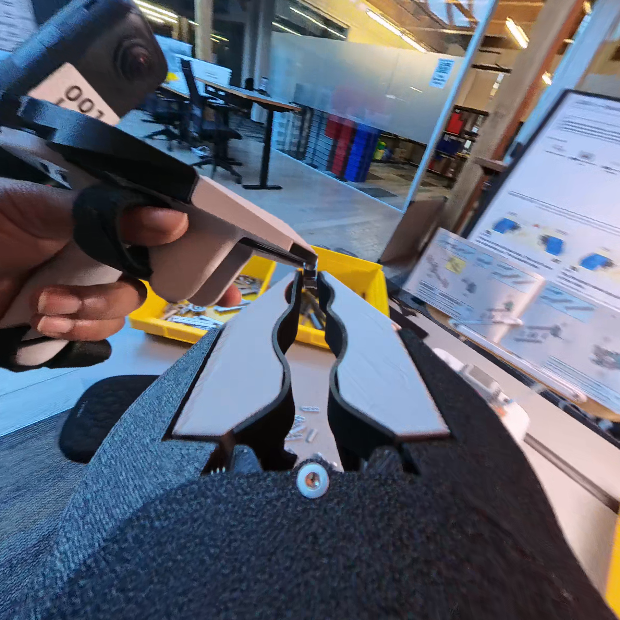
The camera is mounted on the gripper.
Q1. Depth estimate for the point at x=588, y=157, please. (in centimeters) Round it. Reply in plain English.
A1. In this image, the depth of the point at x=588, y=157 is roughly 43cm.

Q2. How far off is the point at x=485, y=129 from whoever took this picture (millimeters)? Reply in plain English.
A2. The depth of the point at x=485, y=129 is 2093mm.

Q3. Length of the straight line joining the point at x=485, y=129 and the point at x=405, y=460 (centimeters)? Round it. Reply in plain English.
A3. distance from the point at x=485, y=129 to the point at x=405, y=460 is roughly 283cm

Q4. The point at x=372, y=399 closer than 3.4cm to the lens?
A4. No.

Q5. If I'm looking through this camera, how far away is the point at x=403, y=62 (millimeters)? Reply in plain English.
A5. Looking through the camera, the point at x=403, y=62 is about 3560mm away.

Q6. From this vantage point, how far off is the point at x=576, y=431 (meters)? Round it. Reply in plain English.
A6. From the viewpoint of this photo, the point at x=576, y=431 is 0.58m away.

